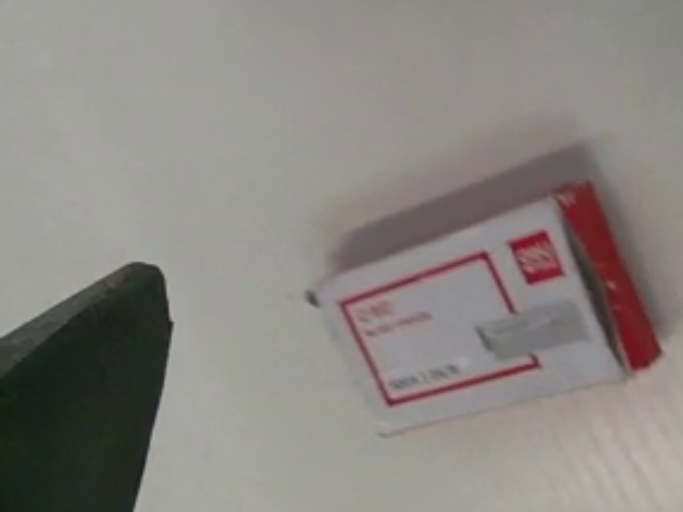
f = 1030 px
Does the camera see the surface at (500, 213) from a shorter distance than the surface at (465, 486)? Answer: yep
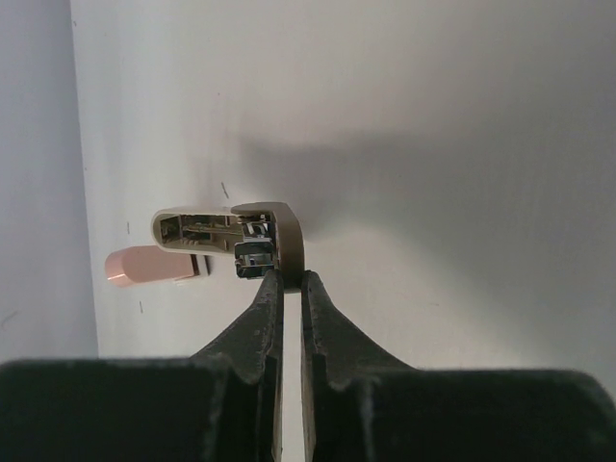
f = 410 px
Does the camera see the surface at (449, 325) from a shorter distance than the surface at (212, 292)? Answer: yep
